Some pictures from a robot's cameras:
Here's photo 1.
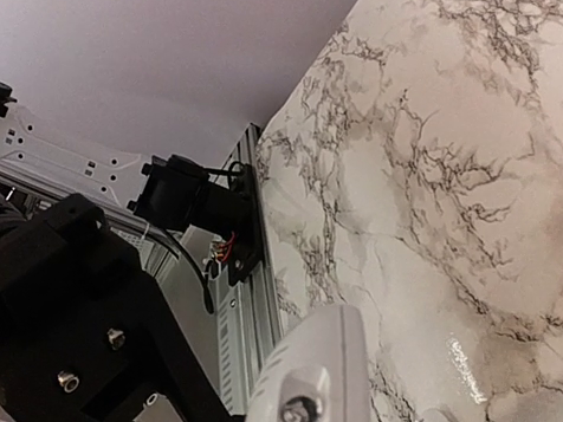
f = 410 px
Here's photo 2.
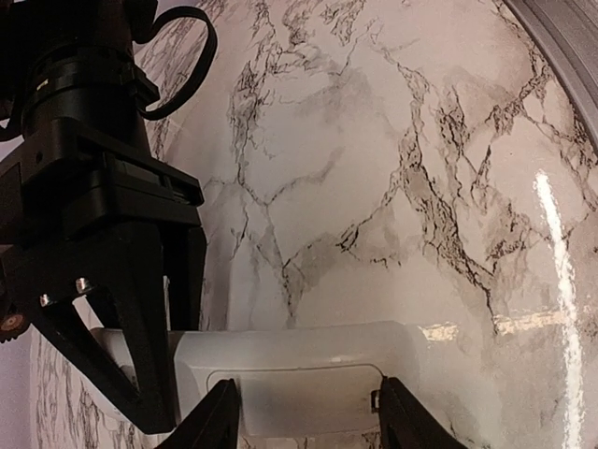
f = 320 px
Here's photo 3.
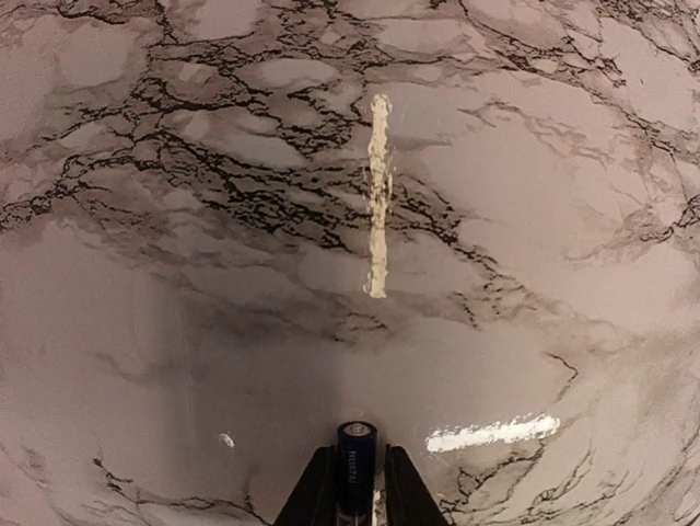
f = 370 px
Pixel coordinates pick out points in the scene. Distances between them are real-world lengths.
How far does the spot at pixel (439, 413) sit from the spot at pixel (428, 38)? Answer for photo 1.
approx 30.9 cm
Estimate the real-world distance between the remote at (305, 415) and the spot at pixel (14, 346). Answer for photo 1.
My estimate is 9.4 cm.
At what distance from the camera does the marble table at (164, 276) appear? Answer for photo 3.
It's roughly 8.9 cm from the lens.
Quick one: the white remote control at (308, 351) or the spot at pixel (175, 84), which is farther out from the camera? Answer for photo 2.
The spot at pixel (175, 84) sits farther back.
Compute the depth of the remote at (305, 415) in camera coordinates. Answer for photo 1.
It's roughly 5.2 cm from the lens.
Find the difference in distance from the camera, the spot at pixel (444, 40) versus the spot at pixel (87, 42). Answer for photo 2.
The spot at pixel (444, 40) sits 6.5 cm further back.
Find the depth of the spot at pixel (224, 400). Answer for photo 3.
Looks like 9.2 cm.
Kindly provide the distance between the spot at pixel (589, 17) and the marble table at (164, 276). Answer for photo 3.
approx 16.6 cm
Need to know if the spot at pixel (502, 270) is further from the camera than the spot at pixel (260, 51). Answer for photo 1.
No.
